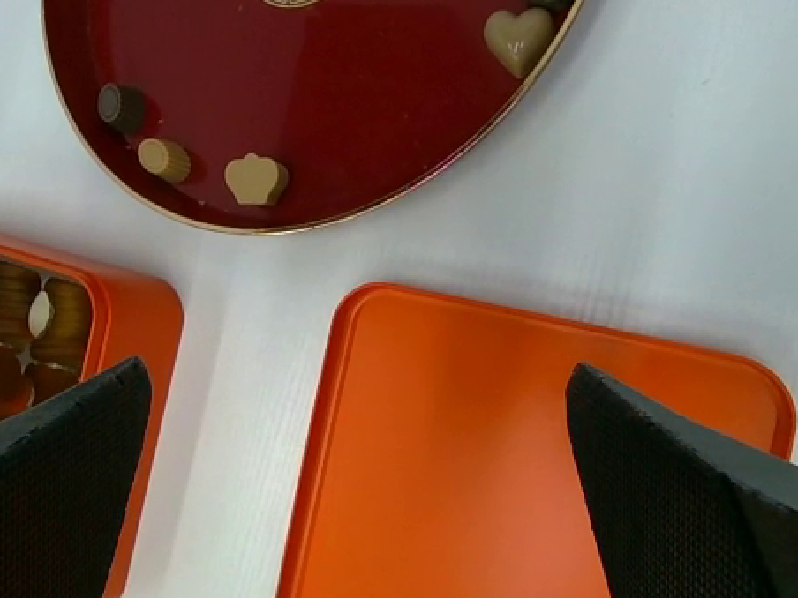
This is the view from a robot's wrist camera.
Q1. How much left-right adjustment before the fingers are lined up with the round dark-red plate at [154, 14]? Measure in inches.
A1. Left 4.5 inches

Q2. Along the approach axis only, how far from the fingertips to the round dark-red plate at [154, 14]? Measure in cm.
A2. 27.4 centimetres

